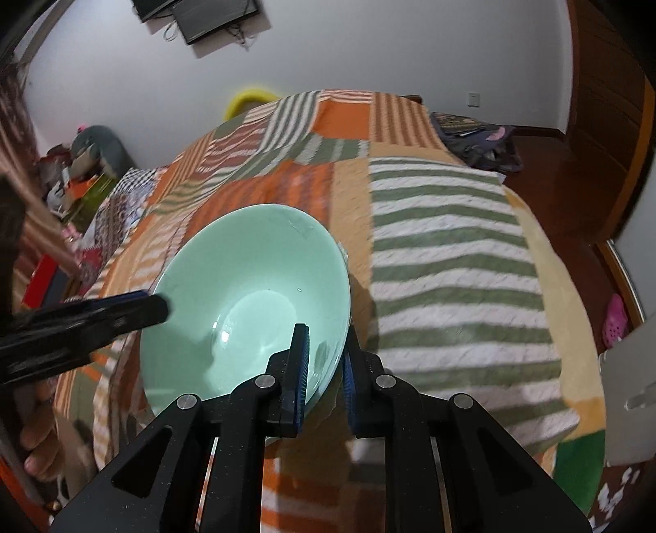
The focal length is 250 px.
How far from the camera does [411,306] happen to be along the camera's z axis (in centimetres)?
14.1

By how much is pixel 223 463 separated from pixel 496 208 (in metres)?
0.233

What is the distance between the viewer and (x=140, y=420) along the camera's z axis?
143mm

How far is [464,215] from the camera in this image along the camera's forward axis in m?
0.168

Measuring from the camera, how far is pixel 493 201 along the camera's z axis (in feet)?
0.572

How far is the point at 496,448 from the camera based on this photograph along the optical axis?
44 millimetres

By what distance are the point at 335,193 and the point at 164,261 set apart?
20.1 cm

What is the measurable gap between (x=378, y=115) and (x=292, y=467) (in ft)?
1.779

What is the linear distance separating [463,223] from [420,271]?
5.5 cm

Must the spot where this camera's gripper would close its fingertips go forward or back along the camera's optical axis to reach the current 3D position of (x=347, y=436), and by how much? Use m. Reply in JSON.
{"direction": "back", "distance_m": 0.020}

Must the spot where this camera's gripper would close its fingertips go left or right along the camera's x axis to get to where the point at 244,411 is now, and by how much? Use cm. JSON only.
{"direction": "left", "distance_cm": 2.3}

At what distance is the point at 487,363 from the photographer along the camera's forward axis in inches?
4.12

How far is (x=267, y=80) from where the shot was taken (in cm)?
101.6

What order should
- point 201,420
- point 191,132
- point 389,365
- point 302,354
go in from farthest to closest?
1. point 191,132
2. point 389,365
3. point 302,354
4. point 201,420

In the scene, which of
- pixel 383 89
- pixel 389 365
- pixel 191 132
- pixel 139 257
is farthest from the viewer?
pixel 191 132

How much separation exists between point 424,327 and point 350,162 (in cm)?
17.7

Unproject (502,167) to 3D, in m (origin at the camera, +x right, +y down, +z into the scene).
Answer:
(0.920, -0.532, 0.959)

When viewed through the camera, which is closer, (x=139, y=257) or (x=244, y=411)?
(x=244, y=411)

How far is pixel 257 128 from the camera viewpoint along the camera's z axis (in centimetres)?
47.4

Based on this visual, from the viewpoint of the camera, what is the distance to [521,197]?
88.8 cm

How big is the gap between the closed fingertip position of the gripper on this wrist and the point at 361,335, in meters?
0.025

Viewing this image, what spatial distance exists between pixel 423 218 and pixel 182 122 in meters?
1.556

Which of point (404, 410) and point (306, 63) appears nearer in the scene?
point (404, 410)

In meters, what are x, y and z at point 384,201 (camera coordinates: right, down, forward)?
(0.052, -0.058, 0.197)

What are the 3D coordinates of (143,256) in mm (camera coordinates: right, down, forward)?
(-246, -22, 289)

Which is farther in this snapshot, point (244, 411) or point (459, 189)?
point (459, 189)

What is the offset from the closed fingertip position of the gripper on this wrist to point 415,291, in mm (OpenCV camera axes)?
(56, -25, 17)
